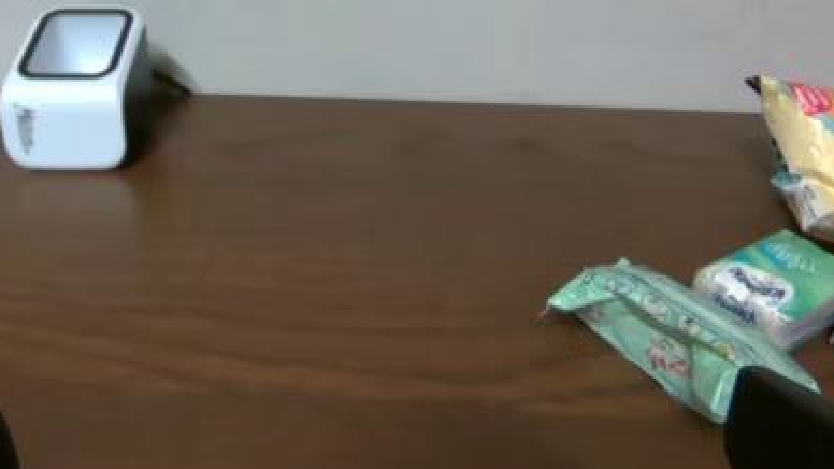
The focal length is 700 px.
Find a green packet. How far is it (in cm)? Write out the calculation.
Pixel: (654, 319)
Endpoints: (660, 381), (711, 301)
Size in the image = sqrt((711 - 660)^2 + (381 - 301)^2) = 95 px
Real size: about 4.3 cm
Distance from the camera = focal length * real size / size in the image = 700 * 4.3 / 95 = 31.7 cm
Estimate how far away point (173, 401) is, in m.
0.32
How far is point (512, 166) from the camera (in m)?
0.51
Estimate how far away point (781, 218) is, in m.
0.44
